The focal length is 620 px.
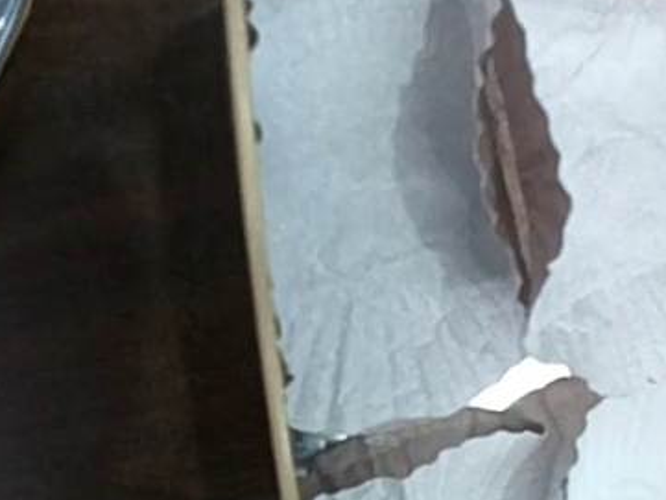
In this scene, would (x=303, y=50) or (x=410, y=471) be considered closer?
(x=303, y=50)

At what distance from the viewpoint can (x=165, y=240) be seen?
116 millimetres

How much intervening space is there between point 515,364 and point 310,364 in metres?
0.044

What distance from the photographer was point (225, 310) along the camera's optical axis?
0.120 meters

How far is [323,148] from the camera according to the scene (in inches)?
4.32

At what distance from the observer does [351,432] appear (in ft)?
0.398

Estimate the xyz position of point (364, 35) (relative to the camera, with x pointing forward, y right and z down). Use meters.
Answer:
(0.105, 0.006, -0.038)

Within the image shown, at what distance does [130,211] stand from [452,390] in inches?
2.91

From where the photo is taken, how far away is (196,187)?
116 millimetres

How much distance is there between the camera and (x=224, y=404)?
12.2cm

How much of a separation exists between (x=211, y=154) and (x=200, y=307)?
0.030 meters

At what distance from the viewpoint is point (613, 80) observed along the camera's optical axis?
116 millimetres

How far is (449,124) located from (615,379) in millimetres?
70

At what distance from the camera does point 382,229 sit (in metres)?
0.116

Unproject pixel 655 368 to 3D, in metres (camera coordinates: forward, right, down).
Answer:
(0.132, 0.076, 0.027)

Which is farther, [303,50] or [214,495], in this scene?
[214,495]

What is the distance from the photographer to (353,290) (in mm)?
116

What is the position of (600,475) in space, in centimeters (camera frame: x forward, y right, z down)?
(13.7, 6.6, 5.5)

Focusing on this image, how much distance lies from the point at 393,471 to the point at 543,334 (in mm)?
42

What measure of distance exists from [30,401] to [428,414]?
3.25 inches
